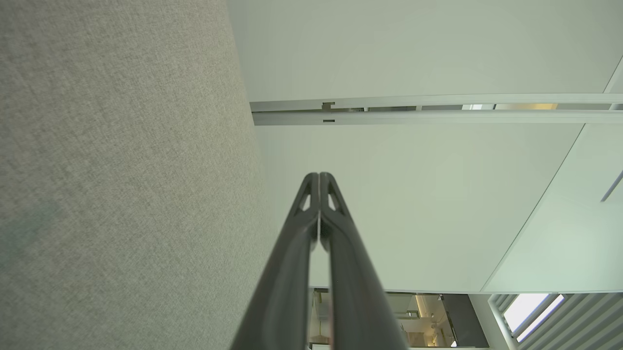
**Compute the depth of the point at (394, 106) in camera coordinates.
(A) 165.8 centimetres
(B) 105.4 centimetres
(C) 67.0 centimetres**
(C) 67.0 centimetres

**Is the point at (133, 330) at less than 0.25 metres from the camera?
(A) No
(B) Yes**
(B) Yes

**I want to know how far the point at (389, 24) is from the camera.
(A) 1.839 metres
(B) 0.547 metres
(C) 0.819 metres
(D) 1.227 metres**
(B) 0.547 metres

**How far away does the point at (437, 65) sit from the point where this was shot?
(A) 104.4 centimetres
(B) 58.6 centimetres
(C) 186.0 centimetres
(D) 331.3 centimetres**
(B) 58.6 centimetres

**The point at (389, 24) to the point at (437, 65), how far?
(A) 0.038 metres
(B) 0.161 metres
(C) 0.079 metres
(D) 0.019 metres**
(B) 0.161 metres

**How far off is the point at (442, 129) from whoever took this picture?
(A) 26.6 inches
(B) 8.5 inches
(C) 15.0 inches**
(A) 26.6 inches

